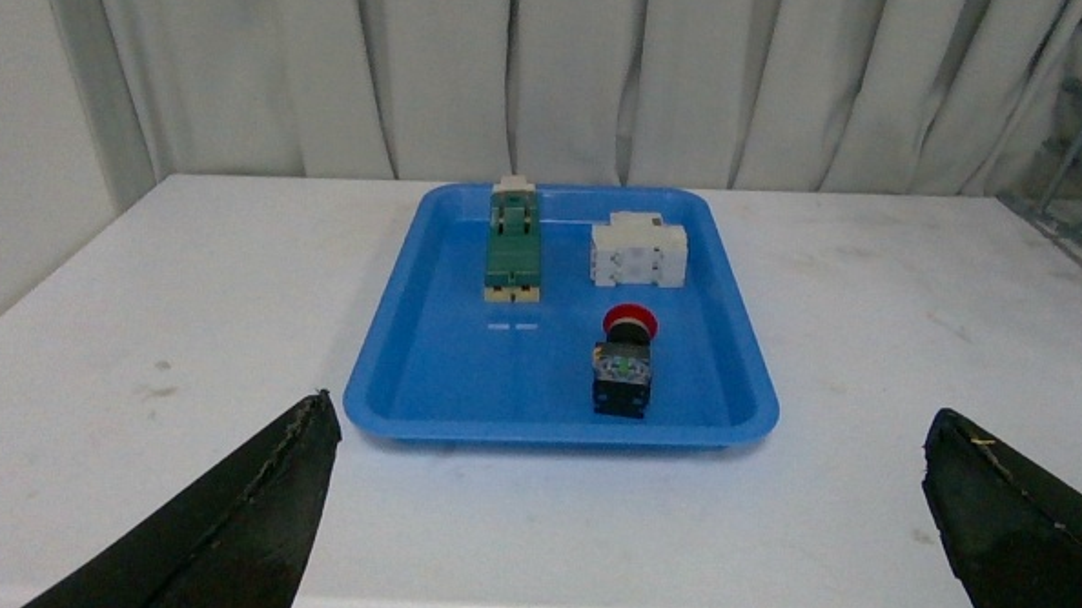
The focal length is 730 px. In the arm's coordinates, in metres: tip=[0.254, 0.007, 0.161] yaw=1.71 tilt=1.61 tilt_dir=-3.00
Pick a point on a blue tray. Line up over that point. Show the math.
Blue tray: at (449, 366)
Where the gripper would land: below the image
Error right in the image ≈ -0.078 m
Error up in the image ≈ 0.337 m
Image right, in the arm's axes = (cos(yaw), sin(yaw)) = (cos(1.71), sin(1.71)) = (-0.139, 0.990)
Image up, in the arm's axes = (-sin(yaw), cos(yaw)) = (-0.990, -0.139)
Move = error right × image right + error up × image up = -0.078 × (-0.139, 0.990) + 0.337 × (-0.990, -0.139) = (-0.323, -0.124) m
Target = tip + move = (0.254, 0.007) + (-0.323, -0.124) = (-0.069, -0.117) m
Distance to move = √((-0.323)² + (-0.124)²) = 0.346 m
Lined up to begin with (within 0.02 m)? 0.346 ≥ 0.02, so no
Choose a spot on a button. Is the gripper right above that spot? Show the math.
Button: at (623, 366)
Where the gripper would land: below the image
Error right in the image ≈ 0.040 m
Error up in the image ≈ 0.295 m
Image right, in the arm's axes = (cos(yaw), sin(yaw)) = (cos(1.71), sin(1.71)) = (-0.139, 0.990)
Image up, in the arm's axes = (-sin(yaw), cos(yaw)) = (-0.990, -0.139)
Move = error right × image right + error up × image up = 0.040 × (-0.139, 0.990) + 0.295 × (-0.990, -0.139) = (-0.298, -0.001) m
Target = tip + move = (0.254, 0.007) + (-0.298, -0.001) = (-0.044, 0.006) m
Distance to move = √((-0.298)² + (-0.001)²) = 0.298 m
Lined up (within 0.02 m)? 0.298 ≥ 0.02, so no
